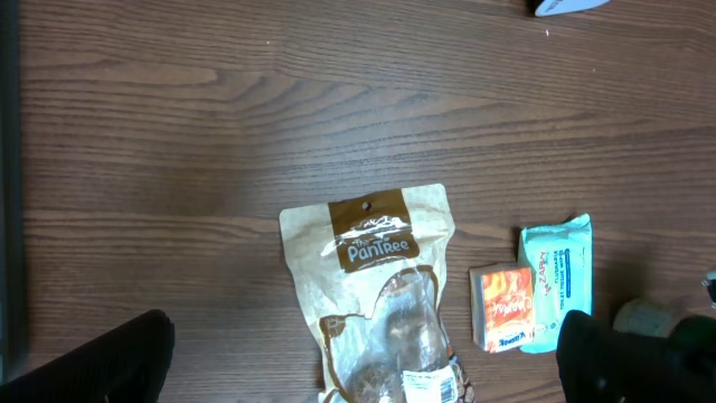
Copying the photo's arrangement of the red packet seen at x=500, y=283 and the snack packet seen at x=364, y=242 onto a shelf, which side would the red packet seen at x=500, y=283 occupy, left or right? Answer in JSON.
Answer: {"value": "right"}
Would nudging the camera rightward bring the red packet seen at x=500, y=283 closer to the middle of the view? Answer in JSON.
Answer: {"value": "yes"}
